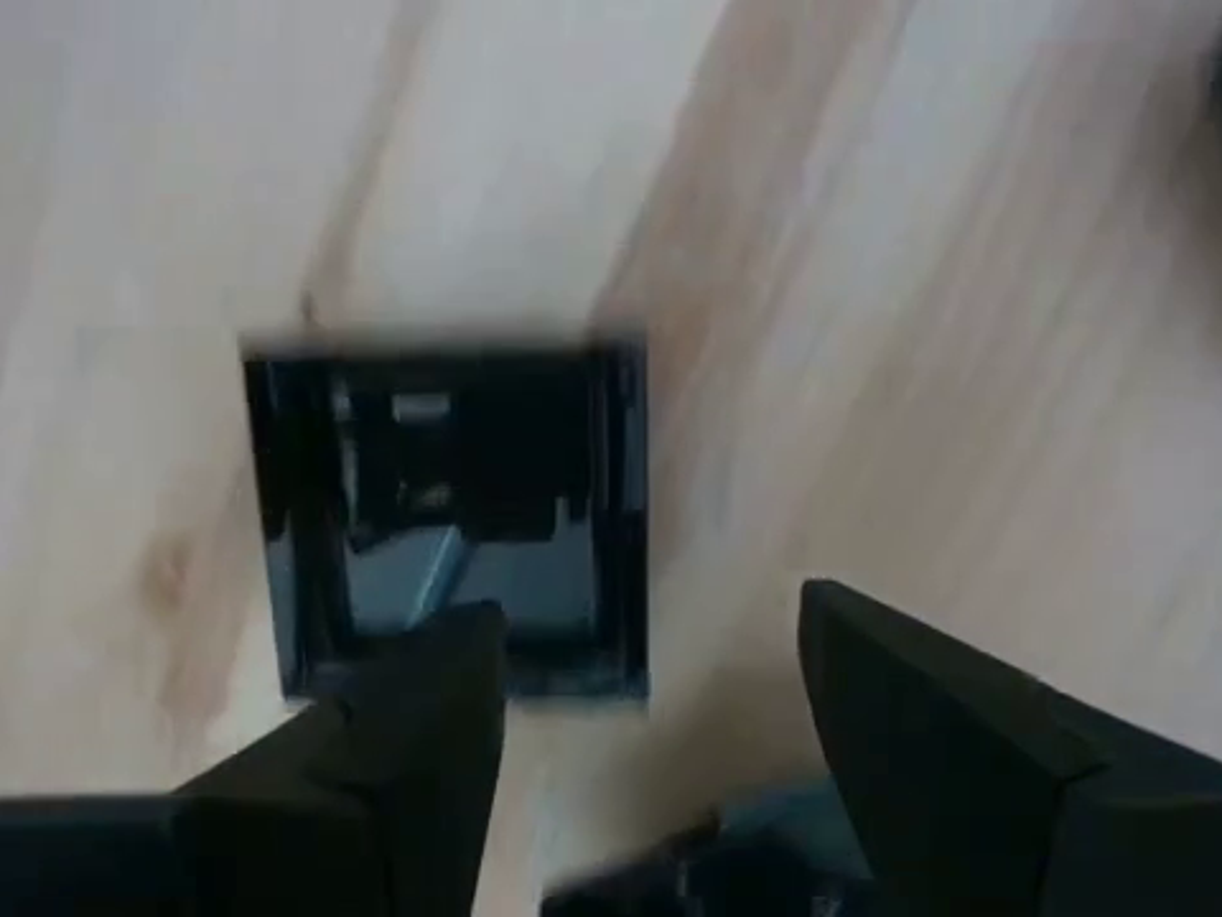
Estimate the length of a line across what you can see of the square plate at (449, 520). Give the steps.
Real size ≈ 6.9 cm
Edges: (262, 532), (649, 517)
Apparent size = √((649 - 262)² + (532 - 517)²) = 387 px
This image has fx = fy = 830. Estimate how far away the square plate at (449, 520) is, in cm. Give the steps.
Depth = focal length · real size / apparent size = 830 · 6.9 / 387 = 14.8 cm
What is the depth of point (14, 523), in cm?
15.4
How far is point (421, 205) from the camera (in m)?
0.134
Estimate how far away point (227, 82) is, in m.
0.132
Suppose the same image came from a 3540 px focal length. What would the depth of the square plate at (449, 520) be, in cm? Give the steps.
Depth = focal length · real size / apparent size = 3540 · 6.9 / 387 = 63.1 cm
